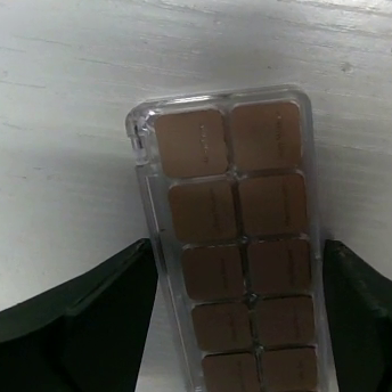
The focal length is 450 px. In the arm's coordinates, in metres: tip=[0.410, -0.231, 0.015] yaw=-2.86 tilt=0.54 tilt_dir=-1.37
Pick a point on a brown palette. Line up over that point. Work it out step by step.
Brown palette: at (231, 263)
Spot straight below the gripper: (238, 248)
Gap right in the image ≈ -0.002 m
Gap up in the image ≈ 0.001 m
Image right, in the arm's axes = (cos(yaw), sin(yaw)) = (cos(-2.86), sin(-2.86)) = (-0.961, -0.278)
Image up, in the arm's axes = (-sin(yaw), cos(yaw)) = (0.278, -0.961)
Move = gap right * image right + gap up * image up = -0.002 * (-0.961, -0.278) + 0.001 * (0.278, -0.961) = (0.002, 0.000) m
Target = tip + move = (0.410, -0.231) + (0.002, 0.000) = (0.412, -0.231) m
Length of the move = sqrt(0.002^2 + 0.000^2) = 0.002 m
Lined up before the move (within 0.02 m)? 0.002 < 0.02, so yes
